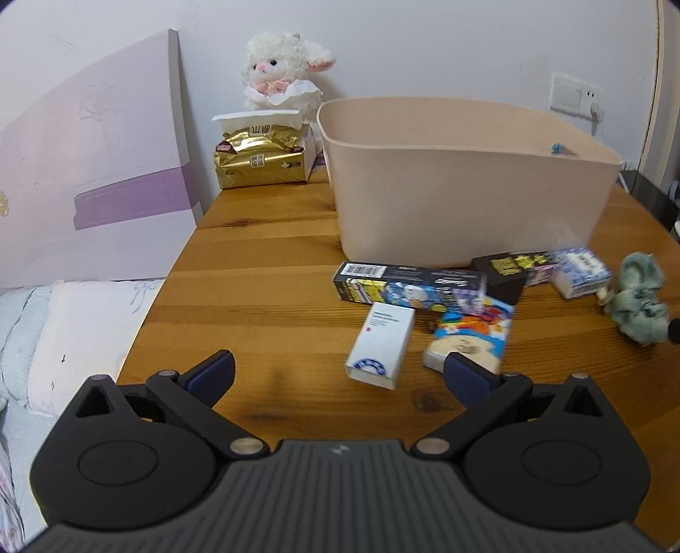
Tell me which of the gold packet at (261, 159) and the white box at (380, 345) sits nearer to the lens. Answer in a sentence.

Of the two, the gold packet at (261, 159) and the white box at (380, 345), the one nearest the camera is the white box.

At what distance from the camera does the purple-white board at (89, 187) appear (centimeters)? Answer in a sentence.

From the look of it, the purple-white board at (89, 187) is 54.5 centimeters from the camera.

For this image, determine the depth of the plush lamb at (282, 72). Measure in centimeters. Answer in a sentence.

The plush lamb at (282, 72) lies at roughly 42.8 centimeters from the camera.

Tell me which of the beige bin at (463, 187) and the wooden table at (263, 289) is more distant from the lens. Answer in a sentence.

Of the beige bin at (463, 187) and the wooden table at (263, 289), the camera is farther from the wooden table.

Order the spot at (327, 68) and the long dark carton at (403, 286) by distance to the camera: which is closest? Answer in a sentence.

Between the spot at (327, 68) and the long dark carton at (403, 286), the one closer to the camera is the long dark carton at (403, 286).

